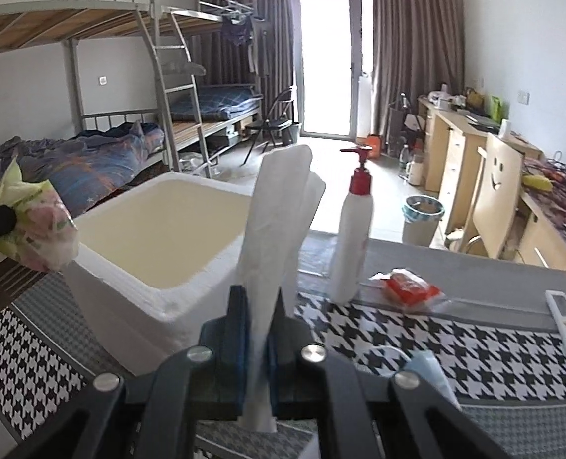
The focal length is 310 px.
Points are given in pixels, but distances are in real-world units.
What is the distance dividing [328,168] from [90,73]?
2.49m

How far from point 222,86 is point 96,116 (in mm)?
1923

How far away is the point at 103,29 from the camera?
5.615 ft

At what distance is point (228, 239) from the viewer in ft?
1.04

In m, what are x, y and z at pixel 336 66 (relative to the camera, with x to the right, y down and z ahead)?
(0.712, -2.033, 3.406)

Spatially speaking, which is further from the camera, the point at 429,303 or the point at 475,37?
the point at 475,37

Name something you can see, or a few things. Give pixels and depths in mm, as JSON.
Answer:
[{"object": "thin white plastic sleeve", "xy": [279, 216], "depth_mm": 115}, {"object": "white foam box", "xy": [165, 271], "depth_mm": 350}, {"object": "red packet", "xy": [411, 288], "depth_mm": 374}, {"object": "white pump bottle", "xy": [351, 241], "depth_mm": 337}, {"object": "houndstooth tablecloth", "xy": [478, 355], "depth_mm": 296}]

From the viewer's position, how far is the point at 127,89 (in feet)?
8.58

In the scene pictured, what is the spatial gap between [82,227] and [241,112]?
324.8 cm

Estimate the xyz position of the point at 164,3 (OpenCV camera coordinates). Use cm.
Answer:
(-136.5, -271.8, 269.9)

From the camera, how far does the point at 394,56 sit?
2.96 meters

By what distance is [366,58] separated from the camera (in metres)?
3.25

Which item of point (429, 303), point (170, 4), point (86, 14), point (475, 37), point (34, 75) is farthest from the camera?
point (170, 4)

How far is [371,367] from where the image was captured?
30.3 centimetres

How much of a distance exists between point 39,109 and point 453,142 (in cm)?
304.3

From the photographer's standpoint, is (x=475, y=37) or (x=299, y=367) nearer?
(x=299, y=367)

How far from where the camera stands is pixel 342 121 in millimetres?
3747

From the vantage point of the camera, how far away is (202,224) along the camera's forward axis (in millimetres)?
328
